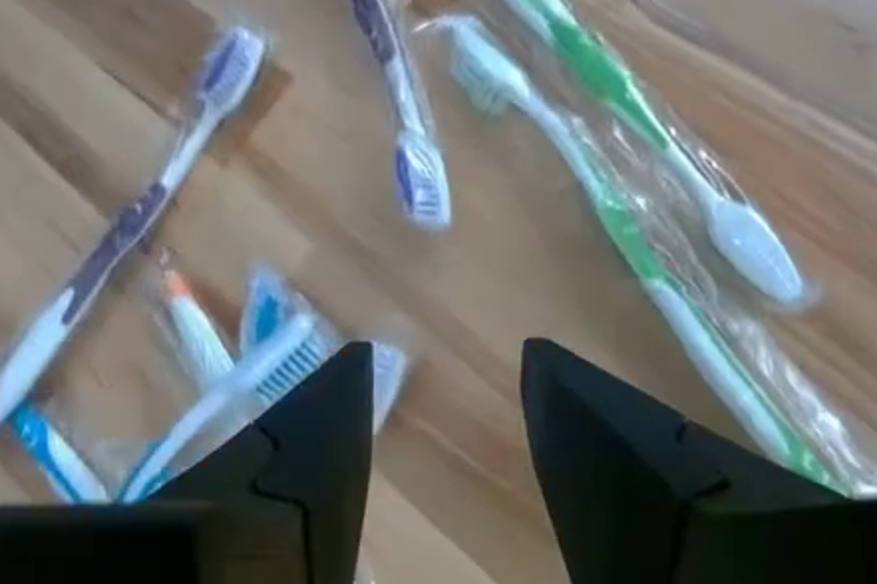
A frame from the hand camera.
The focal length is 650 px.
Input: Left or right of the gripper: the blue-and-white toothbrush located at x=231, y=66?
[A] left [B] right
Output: A
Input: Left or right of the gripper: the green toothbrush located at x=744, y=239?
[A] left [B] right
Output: B
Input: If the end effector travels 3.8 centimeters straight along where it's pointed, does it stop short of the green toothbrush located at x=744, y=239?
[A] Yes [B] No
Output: A
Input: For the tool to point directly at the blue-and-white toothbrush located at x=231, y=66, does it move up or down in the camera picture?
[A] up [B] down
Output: A
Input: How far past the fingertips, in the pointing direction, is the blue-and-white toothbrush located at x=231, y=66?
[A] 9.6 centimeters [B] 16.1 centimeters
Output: B
